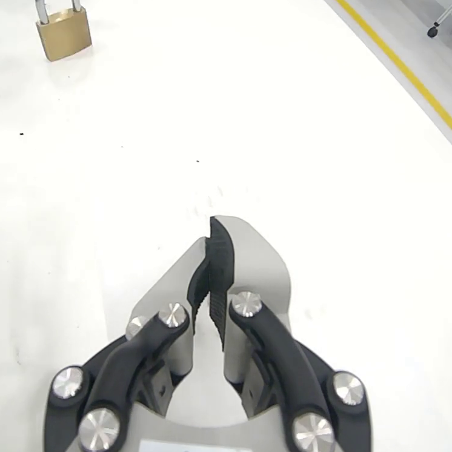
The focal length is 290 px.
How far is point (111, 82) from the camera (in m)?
0.253
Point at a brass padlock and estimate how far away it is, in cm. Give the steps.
Position in the image: (64, 26)
Edges: (35, 23), (83, 7)
Size in pixels = sqrt((83 - 35)**2 + (23 - 7)**2) = 51 px
Physical size ~ 4.3 cm
Distance = focal length * physical size / size in pixels = 290 * 4.3 / 51 = 24.5 cm
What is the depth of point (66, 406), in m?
0.064
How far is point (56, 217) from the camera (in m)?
0.194
